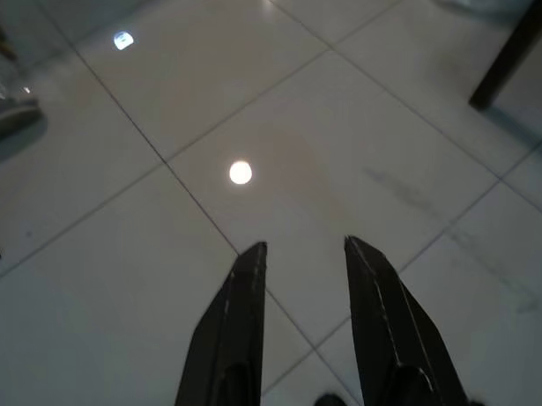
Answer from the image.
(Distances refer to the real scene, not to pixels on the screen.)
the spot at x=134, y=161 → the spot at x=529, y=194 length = 0.901 meters
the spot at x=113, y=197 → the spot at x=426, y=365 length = 0.849 meters
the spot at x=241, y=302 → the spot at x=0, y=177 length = 1.007 meters
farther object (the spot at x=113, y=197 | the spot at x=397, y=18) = The spot at x=397, y=18
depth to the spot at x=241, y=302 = 0.081 meters
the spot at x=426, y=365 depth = 0.067 meters
